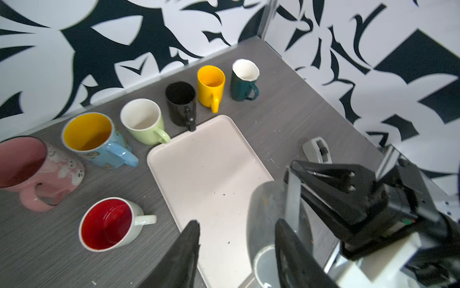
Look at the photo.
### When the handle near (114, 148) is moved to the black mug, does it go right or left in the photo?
Right

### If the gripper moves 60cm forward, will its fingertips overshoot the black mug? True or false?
True

